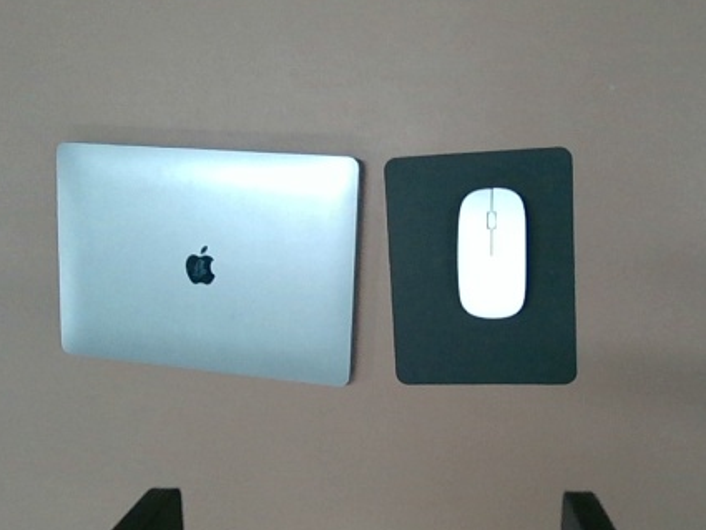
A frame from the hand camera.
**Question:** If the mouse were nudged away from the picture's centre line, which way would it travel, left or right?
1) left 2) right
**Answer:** 2)

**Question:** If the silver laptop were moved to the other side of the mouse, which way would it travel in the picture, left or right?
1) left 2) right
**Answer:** 2)

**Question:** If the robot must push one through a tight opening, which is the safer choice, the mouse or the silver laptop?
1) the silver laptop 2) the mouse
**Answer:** 2)

